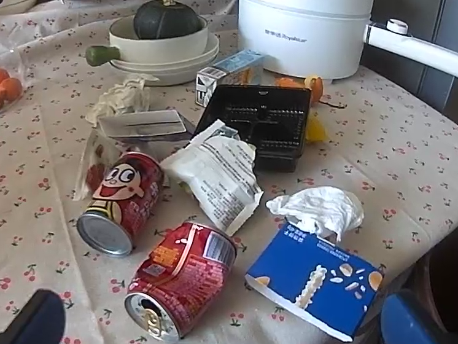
Input: If this photo were flipped left to right, would the crushed red can at (x=183, y=281) appear to the right or left of the crumpled white tissue at (x=318, y=209)?
Output: Right
Input: To check whether a tray fits between them, you run a ruler from the crumpled white tissue at (x=318, y=209) toward the crushed red can at (x=183, y=281). Which way in the picture does it point, left or right?
Output: Left
Input: If objects were handed over in order from the top of the image to the bottom, which of the crushed red can at (x=183, y=281) or the crumpled white tissue at (x=318, y=209) would be handed over first?
Output: The crumpled white tissue
Input: In a right-to-left scan of the image, is the blue carton at (x=315, y=287) met before or after the midpoint?
Output: Before
